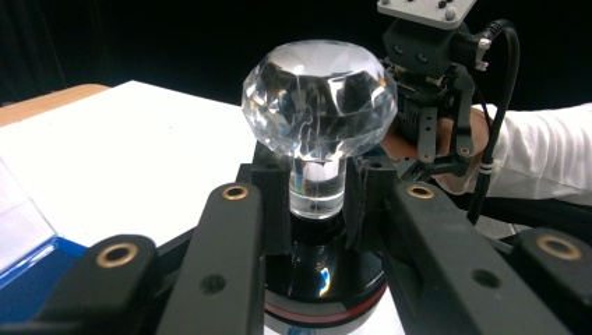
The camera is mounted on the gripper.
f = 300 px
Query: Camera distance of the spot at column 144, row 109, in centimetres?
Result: 45.9 cm
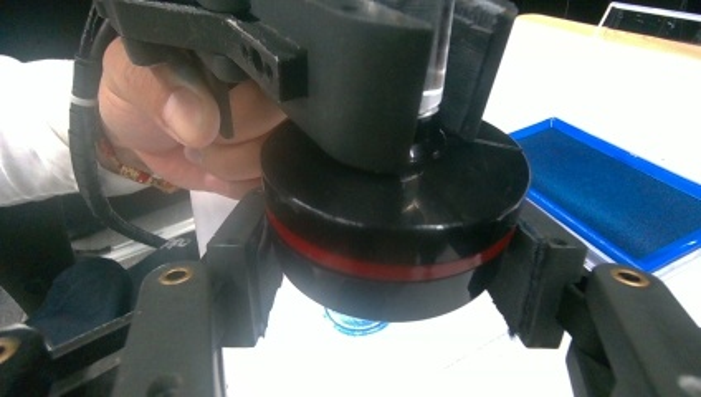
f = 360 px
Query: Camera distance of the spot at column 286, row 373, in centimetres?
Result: 16.9 cm
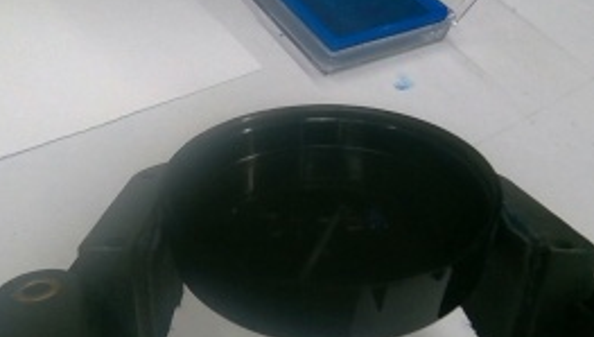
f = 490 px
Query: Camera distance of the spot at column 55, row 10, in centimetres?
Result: 22.8 cm
